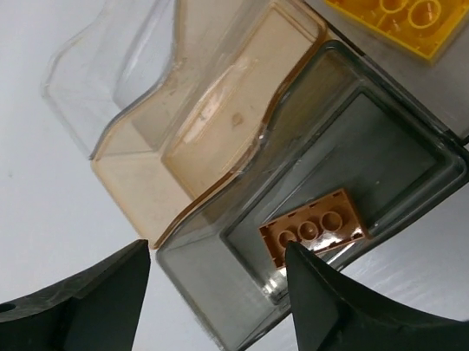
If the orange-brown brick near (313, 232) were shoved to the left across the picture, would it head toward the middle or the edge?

the middle

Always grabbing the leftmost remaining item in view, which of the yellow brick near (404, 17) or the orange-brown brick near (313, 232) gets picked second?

the yellow brick

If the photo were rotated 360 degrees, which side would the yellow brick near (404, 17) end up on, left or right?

right

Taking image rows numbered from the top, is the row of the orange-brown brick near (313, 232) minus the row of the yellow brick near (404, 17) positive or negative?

positive

